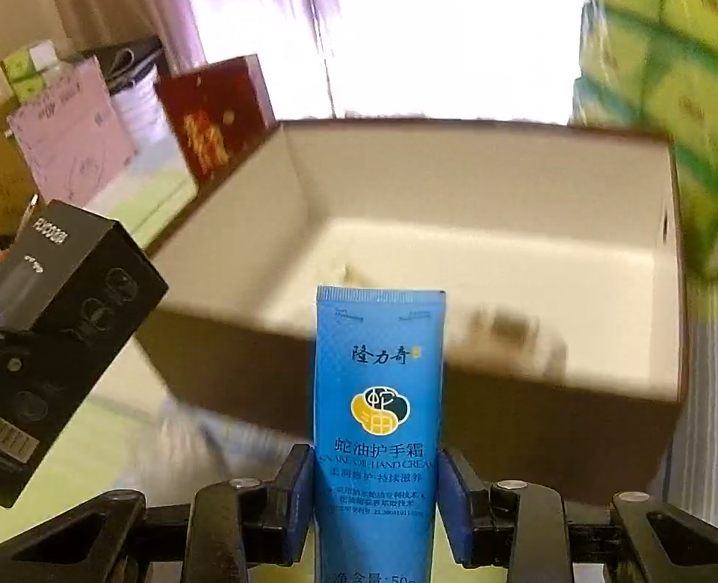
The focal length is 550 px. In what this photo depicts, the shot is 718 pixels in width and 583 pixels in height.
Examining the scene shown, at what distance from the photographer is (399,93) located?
4.773 feet

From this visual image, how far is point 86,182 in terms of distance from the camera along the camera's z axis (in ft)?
4.23

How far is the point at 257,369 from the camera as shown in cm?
31.0

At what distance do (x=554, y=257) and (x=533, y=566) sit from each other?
1.320 ft

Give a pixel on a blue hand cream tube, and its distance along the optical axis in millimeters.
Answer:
(379,408), 122 millimeters

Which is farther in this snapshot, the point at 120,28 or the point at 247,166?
the point at 120,28

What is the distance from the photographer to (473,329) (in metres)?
0.37

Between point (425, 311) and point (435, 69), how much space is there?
1.40 metres

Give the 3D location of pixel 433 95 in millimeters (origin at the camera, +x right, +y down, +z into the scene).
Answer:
(197, -530, 1432)

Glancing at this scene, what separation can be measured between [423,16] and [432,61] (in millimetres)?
127

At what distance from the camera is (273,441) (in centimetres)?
36.6

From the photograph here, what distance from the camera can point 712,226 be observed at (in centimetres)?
35.2

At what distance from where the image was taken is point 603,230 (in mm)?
424

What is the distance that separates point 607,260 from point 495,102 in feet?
3.60

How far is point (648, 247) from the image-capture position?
415mm

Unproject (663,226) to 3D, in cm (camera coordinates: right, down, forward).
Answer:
(23.7, -5.4, 39.0)

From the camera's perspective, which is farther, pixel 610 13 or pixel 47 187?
pixel 47 187

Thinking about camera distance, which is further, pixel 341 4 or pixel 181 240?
pixel 341 4

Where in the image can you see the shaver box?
(57, 348)
